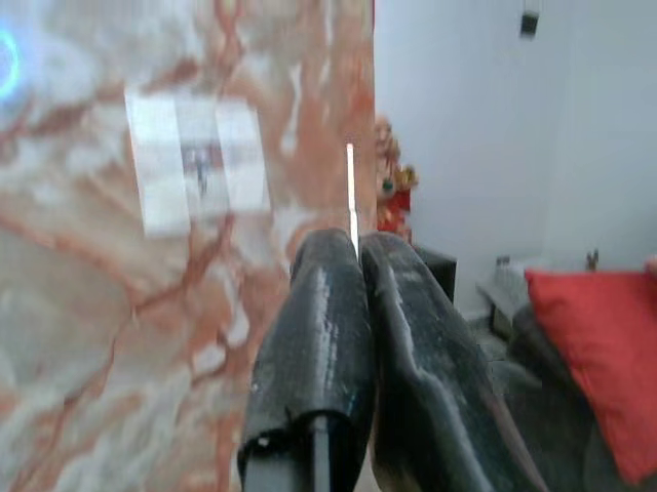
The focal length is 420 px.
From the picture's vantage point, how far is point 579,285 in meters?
0.83

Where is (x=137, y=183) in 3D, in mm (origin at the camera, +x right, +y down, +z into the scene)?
(-141, -40, 308)

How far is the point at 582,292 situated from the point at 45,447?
0.90 meters

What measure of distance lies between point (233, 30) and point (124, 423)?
324 mm

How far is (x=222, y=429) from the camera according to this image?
36.1 centimetres

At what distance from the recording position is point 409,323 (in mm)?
61

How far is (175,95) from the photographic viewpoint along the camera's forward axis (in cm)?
31.3

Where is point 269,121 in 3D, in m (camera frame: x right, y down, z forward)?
(-0.047, -0.098, 0.348)

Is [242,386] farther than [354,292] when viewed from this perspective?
Yes

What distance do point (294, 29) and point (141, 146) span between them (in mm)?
160

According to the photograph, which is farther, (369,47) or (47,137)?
(369,47)

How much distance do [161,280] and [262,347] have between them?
0.29 meters

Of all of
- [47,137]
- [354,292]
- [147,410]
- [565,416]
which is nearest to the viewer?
[354,292]

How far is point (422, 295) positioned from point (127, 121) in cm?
29.9

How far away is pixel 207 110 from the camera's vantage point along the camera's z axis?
325 mm

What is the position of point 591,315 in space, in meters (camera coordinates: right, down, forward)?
(0.526, 0.153, 0.805)

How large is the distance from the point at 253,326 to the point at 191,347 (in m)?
0.05

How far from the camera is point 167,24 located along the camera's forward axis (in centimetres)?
30.5

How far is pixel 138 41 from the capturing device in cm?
29.7

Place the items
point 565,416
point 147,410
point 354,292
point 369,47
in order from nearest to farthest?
point 354,292 → point 147,410 → point 369,47 → point 565,416

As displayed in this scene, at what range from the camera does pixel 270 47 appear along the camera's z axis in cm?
34.1

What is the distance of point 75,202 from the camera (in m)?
0.29

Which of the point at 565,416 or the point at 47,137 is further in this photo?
the point at 565,416
